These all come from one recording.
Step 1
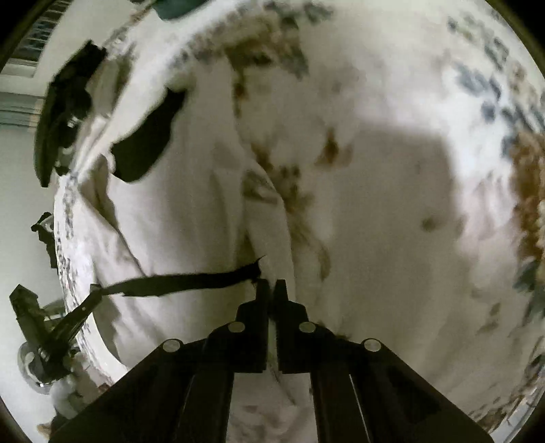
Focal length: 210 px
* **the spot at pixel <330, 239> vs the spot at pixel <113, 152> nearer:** The spot at pixel <330, 239>.
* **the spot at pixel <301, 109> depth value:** 169 mm.
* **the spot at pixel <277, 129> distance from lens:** 178 mm.
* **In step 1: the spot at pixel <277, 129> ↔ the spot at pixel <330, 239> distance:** 106 mm.
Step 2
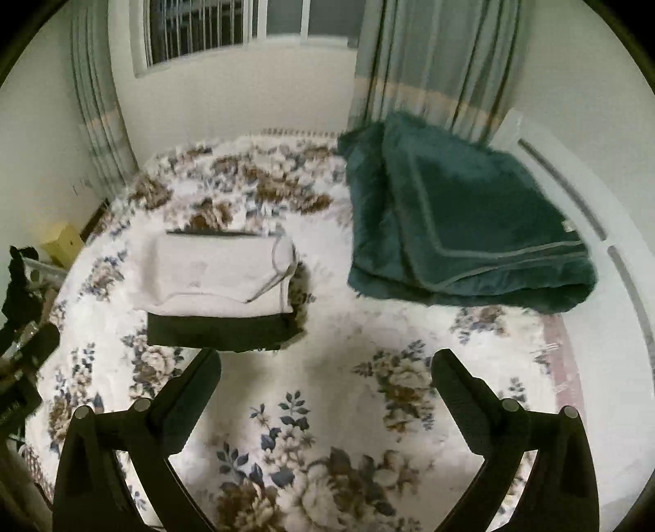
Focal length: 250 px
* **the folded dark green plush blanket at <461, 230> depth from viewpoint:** 497 mm.
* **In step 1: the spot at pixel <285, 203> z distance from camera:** 173 mm.
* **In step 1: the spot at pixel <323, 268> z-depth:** 159 mm.
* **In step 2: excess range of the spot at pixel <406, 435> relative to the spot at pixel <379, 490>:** 69 mm.
